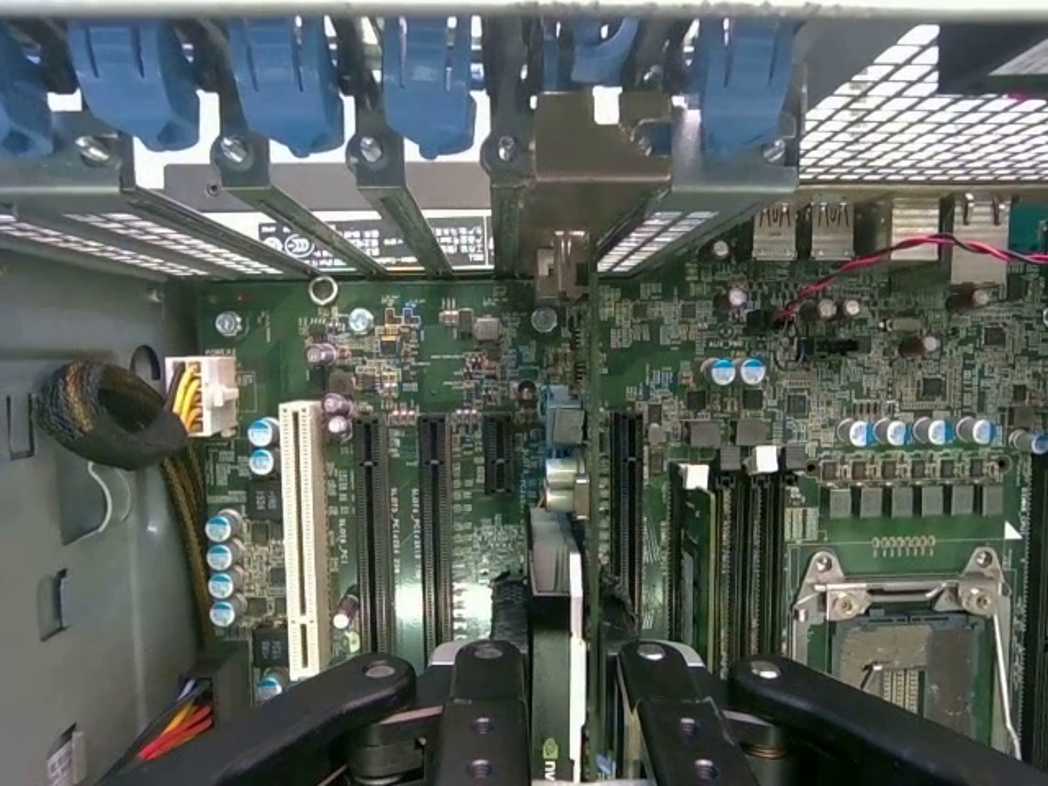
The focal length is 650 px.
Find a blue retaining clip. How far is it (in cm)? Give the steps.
Position in the image: (426, 81)
Edge pixels: (384, 89), (470, 85)
Size in pixels = sqrt((470 - 384)**2 + (89 - 85)**2) = 86 px
True size ~ 1.2 cm
Depth = focal length * true size / size in pixels = 650 * 1.2 / 86 = 9.1 cm
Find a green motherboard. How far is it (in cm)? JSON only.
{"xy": [785, 377], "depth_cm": 21.0}
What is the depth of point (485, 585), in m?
0.21
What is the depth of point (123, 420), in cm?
15.6
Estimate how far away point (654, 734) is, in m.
0.08
